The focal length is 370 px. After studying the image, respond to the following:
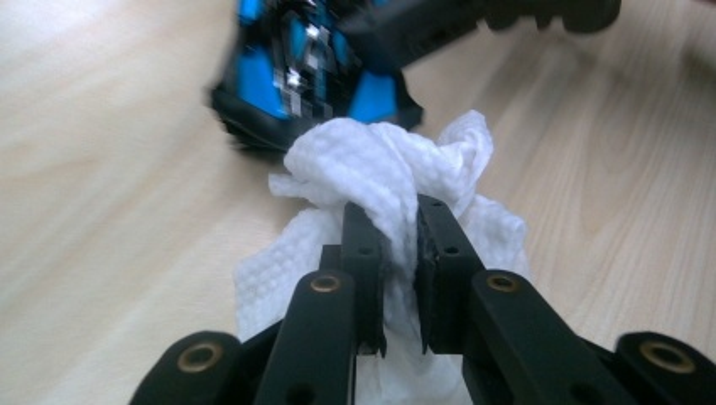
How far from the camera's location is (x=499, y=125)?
170mm

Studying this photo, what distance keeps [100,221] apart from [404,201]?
0.340 feet

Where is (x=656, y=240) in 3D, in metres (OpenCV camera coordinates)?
(0.131, 0.017, 0.160)

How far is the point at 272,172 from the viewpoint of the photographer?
0.140 metres

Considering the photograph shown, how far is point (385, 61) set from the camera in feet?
0.388

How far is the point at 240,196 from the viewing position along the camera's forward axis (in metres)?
0.134

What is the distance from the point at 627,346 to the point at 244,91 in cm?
11.6

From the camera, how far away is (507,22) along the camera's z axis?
0.107m

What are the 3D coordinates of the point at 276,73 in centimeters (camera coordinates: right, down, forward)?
(-2.8, -4.4, 12.5)

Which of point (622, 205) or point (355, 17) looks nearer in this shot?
point (355, 17)

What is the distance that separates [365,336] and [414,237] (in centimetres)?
2.5

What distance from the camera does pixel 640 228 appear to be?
0.528 ft

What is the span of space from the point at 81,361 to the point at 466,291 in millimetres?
111

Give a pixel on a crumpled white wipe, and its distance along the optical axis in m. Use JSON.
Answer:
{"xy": [380, 166], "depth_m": 0.088}

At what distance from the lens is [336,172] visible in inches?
3.57

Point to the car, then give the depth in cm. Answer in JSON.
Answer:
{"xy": [313, 68], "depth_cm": 12.5}

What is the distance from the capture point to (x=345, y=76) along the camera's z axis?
0.127m

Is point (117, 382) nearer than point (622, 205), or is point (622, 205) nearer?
point (117, 382)

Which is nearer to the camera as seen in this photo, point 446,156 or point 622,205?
point 446,156
